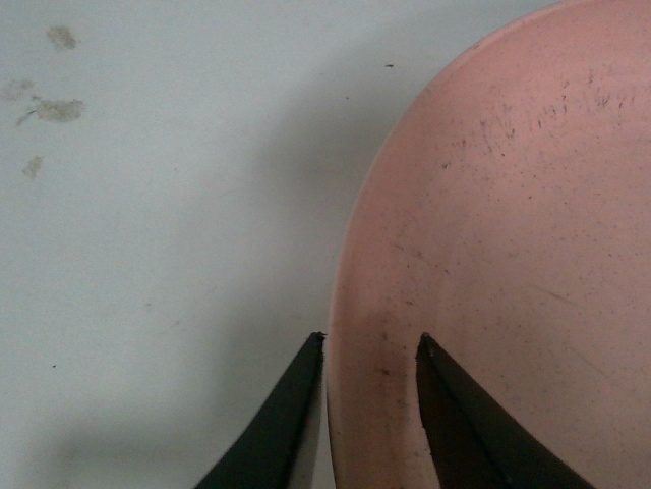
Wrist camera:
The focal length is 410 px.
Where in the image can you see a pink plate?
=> 509,256
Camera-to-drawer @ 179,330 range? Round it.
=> I can't see the drawer here.
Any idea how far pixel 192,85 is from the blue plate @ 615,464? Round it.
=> I'd need a view that shows the blue plate, and this one doesn't.
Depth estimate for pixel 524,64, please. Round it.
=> 12 centimetres
